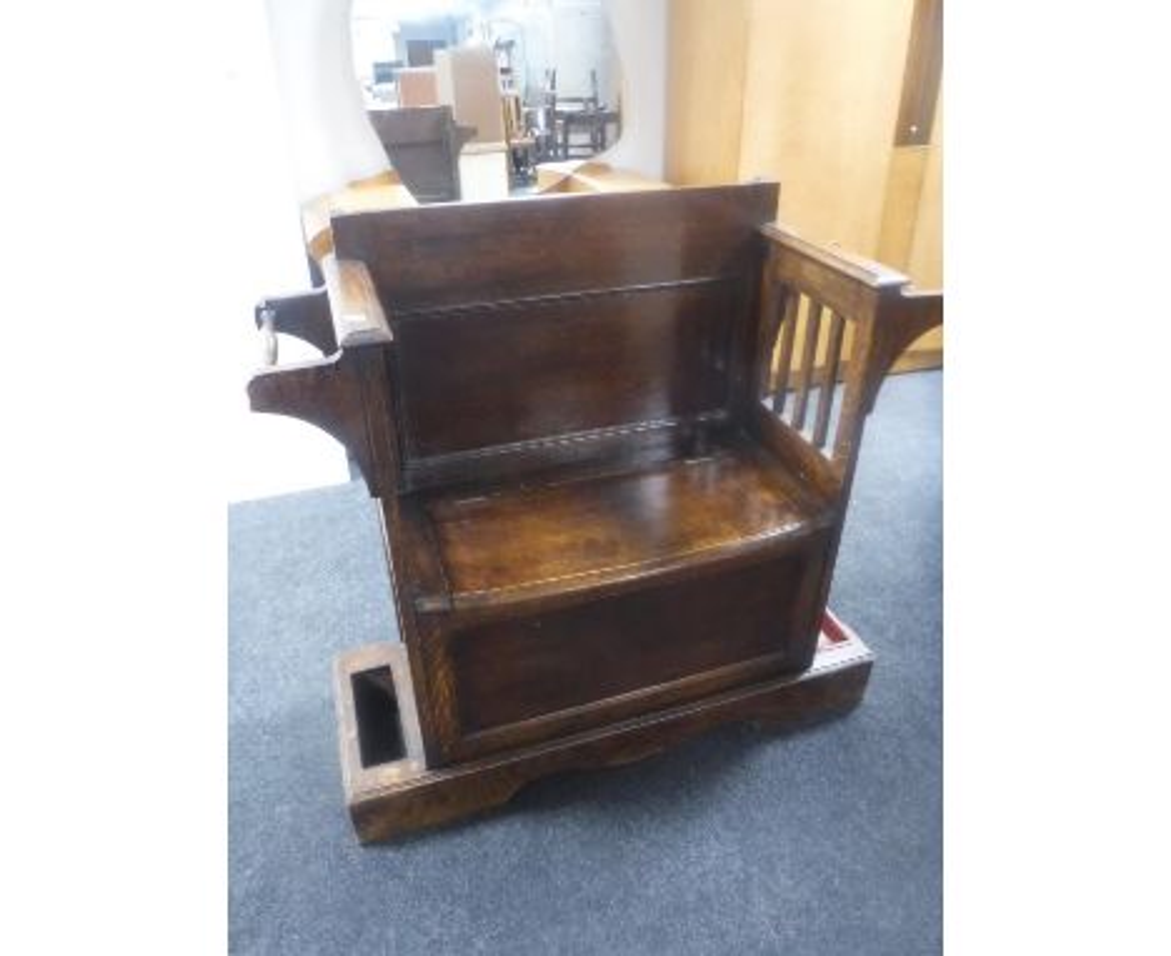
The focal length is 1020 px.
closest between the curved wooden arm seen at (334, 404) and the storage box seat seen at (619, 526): the curved wooden arm
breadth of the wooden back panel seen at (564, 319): 0.72 meters
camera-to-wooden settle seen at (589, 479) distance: 2.11 meters
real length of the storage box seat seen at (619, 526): 0.75 meters
